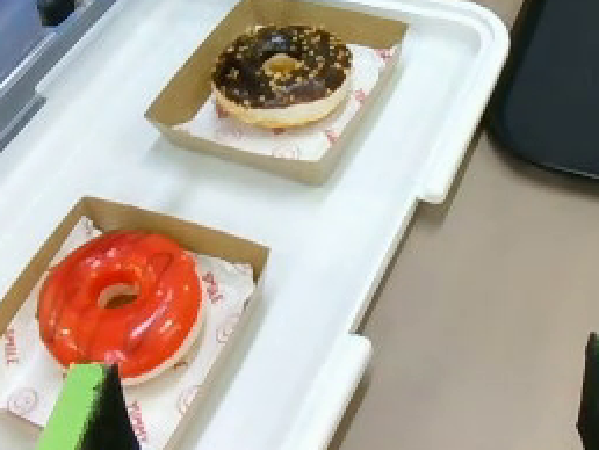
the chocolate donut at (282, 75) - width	9.2 cm.
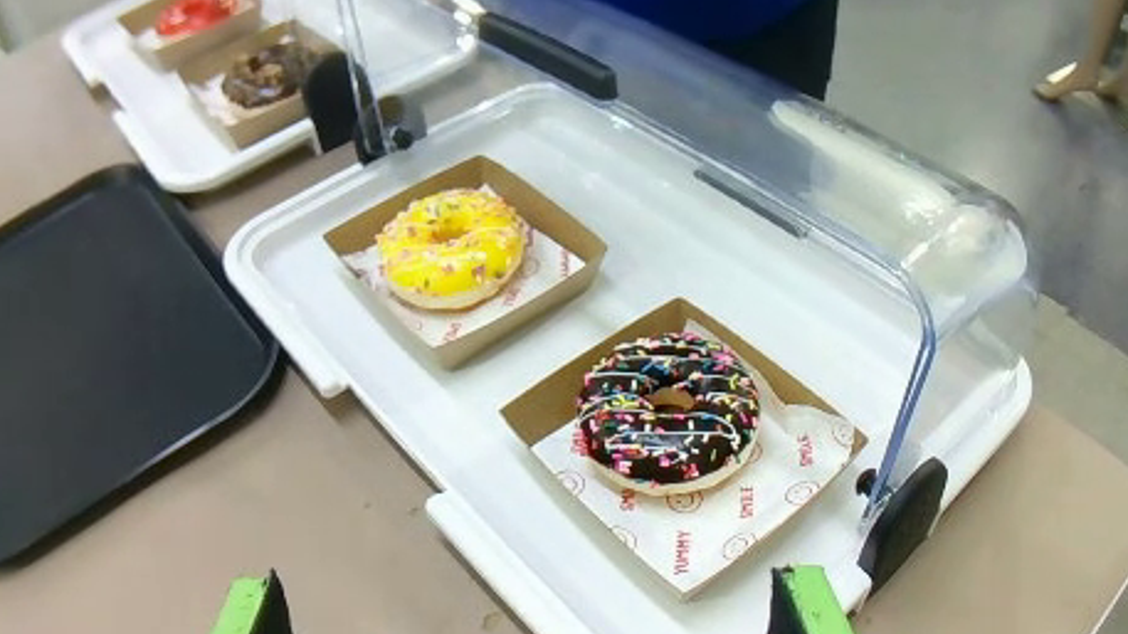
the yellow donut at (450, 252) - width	9.3 cm.
